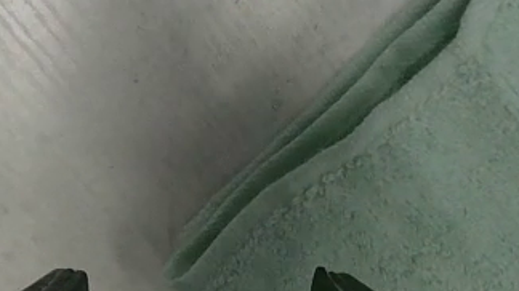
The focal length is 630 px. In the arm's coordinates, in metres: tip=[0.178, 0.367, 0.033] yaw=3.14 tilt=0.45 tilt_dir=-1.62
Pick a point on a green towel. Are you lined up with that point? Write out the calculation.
Green towel: pixel (503, 167)
Going straight down, the gripper lands at: (186, 229)
Gap right in the picture ~ 0.082 m
Gap up in the picture ~ 0.019 m
Picture right, in the arm's axes = (cos(yaw), sin(yaw)) = (cos(3.14), sin(3.14)) = (-1.000, 0.002)
Picture up, in the arm's axes = (-sin(yaw), cos(yaw)) = (-0.002, -1.000)
Move = gap right * picture right + gap up * picture up = 0.082 * (-1.000, 0.002) + 0.019 * (-0.002, -1.000) = (-0.082, -0.019) m
Target = tip + move = (0.178, 0.367) + (-0.082, -0.019) = (0.096, 0.348) m
Distance to move = sqrt((-0.082)**2 + (-0.019)**2) = 0.084 m
Lined up (within 0.02 m)? 0.084 >= 0.02, so no
